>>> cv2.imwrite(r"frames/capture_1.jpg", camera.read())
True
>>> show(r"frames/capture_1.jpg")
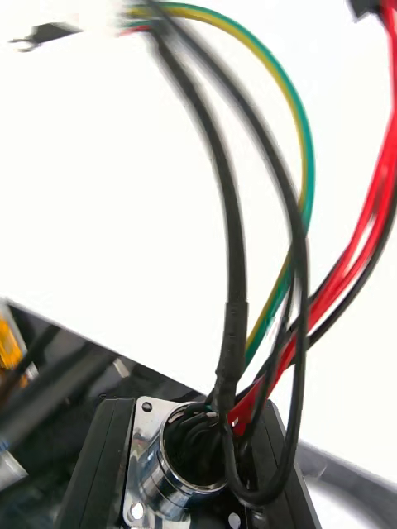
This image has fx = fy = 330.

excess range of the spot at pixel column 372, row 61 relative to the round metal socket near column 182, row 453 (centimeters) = 9.6
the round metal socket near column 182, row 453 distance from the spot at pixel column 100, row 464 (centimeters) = 2.1
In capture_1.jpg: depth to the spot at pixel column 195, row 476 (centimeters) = 8.2
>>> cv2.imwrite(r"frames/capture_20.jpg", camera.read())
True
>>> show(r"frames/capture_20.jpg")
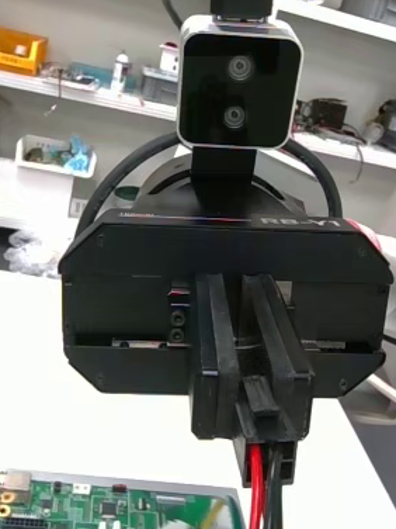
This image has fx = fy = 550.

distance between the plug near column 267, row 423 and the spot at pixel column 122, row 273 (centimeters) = 8.5
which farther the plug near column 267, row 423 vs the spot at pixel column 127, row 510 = spot at pixel column 127, row 510
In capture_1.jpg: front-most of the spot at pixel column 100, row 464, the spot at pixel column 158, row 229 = spot at pixel column 100, row 464
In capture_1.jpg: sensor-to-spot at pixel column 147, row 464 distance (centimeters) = 8.4
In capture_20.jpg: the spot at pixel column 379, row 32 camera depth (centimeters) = 249.1
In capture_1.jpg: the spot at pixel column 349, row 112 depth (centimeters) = 19.6
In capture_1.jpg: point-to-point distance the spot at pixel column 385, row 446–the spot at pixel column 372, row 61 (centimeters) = 29.4
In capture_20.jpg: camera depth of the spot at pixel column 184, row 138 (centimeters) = 21.3
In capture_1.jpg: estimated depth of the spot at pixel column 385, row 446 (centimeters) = 27.5
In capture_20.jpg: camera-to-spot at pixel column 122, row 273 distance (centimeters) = 19.7
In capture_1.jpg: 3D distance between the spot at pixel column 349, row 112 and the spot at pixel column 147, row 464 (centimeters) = 21.2
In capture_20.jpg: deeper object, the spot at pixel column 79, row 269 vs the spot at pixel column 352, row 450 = spot at pixel column 352, row 450
